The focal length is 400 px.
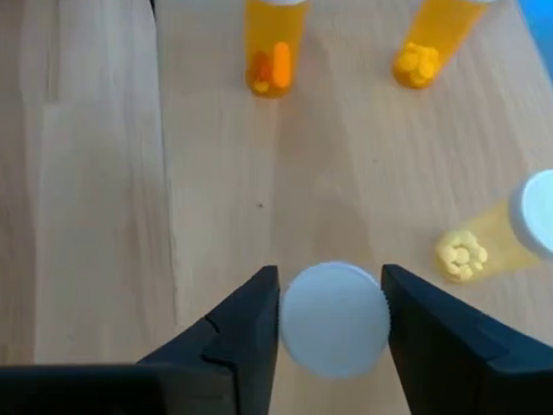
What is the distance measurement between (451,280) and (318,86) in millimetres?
105

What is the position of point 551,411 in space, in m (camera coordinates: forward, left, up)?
(0.044, -0.032, -0.024)

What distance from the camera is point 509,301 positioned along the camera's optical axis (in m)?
0.16

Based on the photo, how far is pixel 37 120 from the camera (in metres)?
0.33

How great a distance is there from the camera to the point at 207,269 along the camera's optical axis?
15.5cm

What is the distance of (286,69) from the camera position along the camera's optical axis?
17.3 centimetres

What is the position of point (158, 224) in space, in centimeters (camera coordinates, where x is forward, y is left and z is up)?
(31.1, 9.0, -1.3)

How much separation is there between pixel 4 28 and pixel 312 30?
0.31 meters

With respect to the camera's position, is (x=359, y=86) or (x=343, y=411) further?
(x=359, y=86)

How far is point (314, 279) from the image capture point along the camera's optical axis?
9.3 centimetres

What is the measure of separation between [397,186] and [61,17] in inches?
13.74

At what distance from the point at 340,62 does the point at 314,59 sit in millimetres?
13

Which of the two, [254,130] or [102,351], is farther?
[102,351]

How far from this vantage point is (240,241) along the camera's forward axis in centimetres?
16.0

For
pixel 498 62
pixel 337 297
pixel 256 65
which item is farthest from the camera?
pixel 498 62

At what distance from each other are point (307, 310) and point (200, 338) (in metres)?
0.03

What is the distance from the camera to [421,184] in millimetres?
174

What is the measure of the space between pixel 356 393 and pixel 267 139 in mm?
109

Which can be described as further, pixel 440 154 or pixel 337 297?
pixel 440 154

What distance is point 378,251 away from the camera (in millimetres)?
163

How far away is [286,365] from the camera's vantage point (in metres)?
0.15

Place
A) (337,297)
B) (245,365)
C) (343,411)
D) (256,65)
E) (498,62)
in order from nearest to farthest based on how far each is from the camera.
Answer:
1. (245,365)
2. (337,297)
3. (343,411)
4. (256,65)
5. (498,62)

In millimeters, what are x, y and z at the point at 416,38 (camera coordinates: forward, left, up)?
(172, -62, 75)
